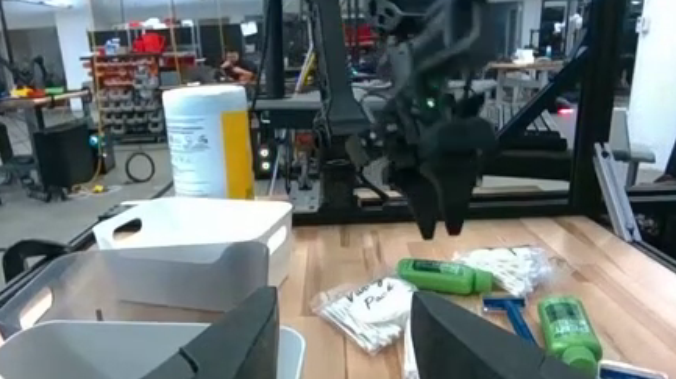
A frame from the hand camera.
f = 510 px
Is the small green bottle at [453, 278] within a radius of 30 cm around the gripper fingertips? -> no
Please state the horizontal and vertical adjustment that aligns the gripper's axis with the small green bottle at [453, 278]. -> right: 14.2 cm and down: 17.0 cm
